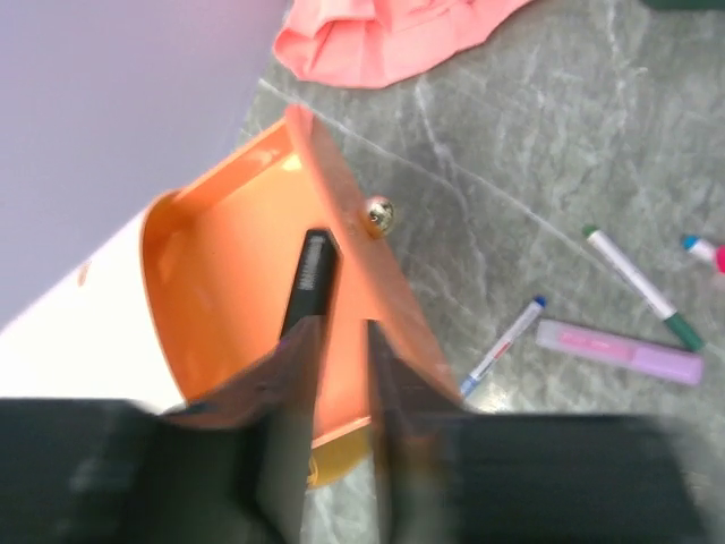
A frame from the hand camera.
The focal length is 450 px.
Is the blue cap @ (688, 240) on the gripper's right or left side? right
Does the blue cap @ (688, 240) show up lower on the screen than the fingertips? no
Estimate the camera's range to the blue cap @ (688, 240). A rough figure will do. approximately 14 inches
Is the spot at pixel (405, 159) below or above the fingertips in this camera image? above
